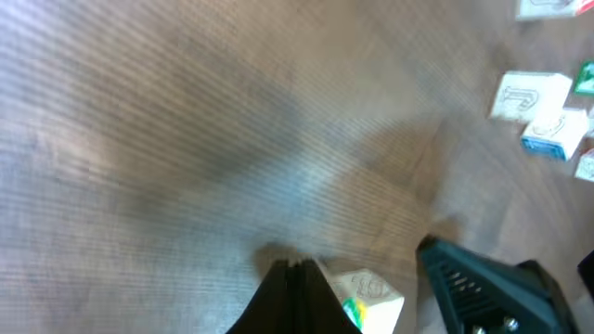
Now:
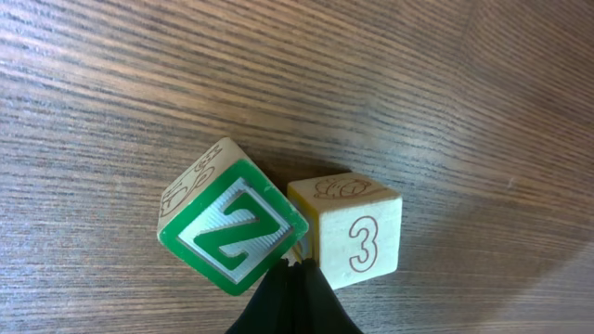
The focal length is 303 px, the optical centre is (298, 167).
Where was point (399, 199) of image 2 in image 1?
[403, 298]
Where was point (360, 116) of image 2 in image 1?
[378, 233]
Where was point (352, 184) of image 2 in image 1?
[372, 281]
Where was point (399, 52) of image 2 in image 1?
[407, 196]
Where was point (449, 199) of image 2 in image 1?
[408, 282]
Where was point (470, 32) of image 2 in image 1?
[442, 185]
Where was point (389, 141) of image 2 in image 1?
[388, 248]
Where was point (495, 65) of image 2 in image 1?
[449, 203]
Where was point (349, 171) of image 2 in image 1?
[363, 266]
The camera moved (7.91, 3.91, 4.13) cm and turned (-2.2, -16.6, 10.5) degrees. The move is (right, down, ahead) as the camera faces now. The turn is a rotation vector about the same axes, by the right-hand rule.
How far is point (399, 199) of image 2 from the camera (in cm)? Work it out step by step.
In image 1: (403, 298)
Lens distortion: small
Corrected for the turn = (403, 298) rotated by (2.2, 16.6, -10.5) degrees = (539, 273)
Parallax in x = 539 - 399 = 140 px
Pixels from centre = 539 - 298 = 241 px
Depth = (focal length × move right - pixels from centre × move ahead) / parallax = (303 × 7.91 - 241 × 4.13) / 140 = (2396.73 - 995.33) / 140 = 1401.4 / 140 = 10.0 cm
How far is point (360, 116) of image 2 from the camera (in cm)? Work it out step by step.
In image 1: (378, 233)
Lens distortion: small
Corrected for the turn = (378, 233) rotated by (2.2, 16.6, -10.5) degrees = (493, 203)
Parallax in x = 493 - 360 = 133 px
Pixels from centre = 493 - 298 = 195 px
Depth = (focal length × move right - pixels from centre × move ahead) / parallax = (303 × 7.91 - 195 × 4.13) / 133 = (2396.73 - 805.35) / 133 = 1591.38 / 133 = 12.0 cm
